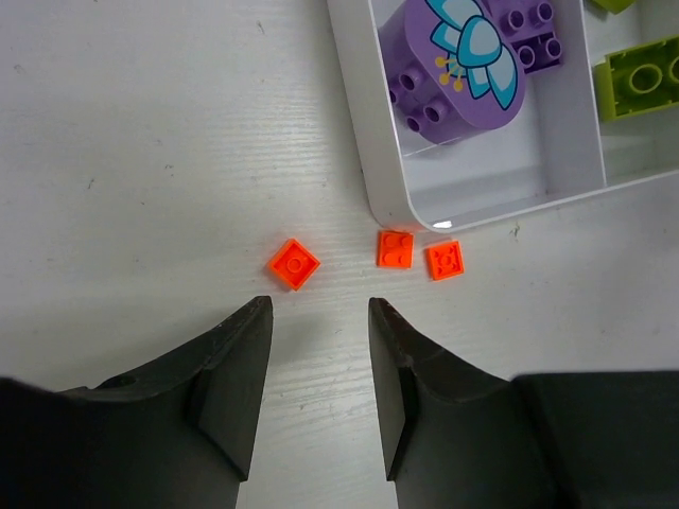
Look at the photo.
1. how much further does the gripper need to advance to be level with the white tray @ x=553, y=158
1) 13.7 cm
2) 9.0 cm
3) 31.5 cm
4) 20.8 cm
2
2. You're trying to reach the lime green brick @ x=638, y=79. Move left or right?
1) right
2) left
1
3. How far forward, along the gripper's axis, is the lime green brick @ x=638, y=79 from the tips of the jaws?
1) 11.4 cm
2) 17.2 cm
1
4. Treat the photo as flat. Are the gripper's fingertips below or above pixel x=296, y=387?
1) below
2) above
2
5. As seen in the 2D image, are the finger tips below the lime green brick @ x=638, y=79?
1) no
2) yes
2
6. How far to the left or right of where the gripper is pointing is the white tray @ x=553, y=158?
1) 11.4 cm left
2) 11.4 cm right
2
